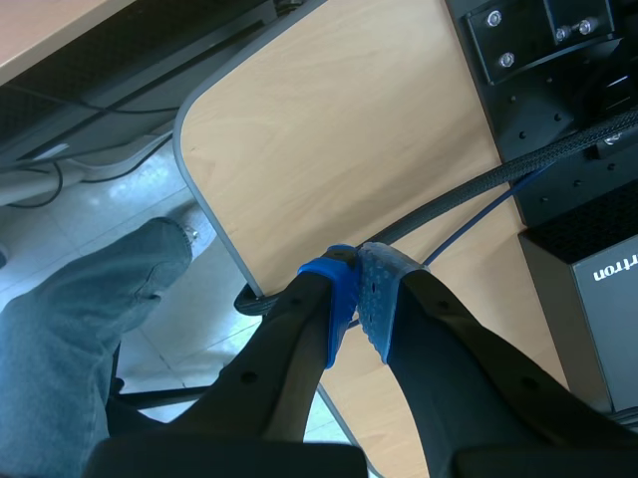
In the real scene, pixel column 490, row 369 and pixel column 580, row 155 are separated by 329 millimetres, point to point.
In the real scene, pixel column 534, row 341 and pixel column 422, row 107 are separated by 256 millimetres, point to point.
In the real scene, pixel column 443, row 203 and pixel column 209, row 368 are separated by 1078 millimetres, point to point.
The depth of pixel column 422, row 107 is 312 millimetres.
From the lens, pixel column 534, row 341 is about 388 millimetres away.
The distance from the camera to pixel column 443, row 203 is 308 millimetres.
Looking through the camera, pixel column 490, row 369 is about 70 millimetres away.
